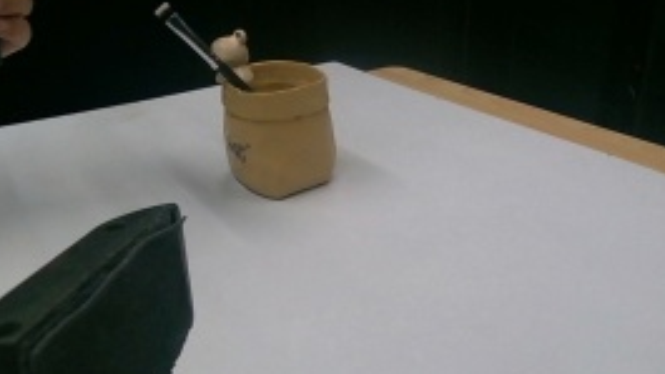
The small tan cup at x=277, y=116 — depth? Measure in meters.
0.350 meters
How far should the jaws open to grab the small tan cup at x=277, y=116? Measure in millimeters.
69 millimeters
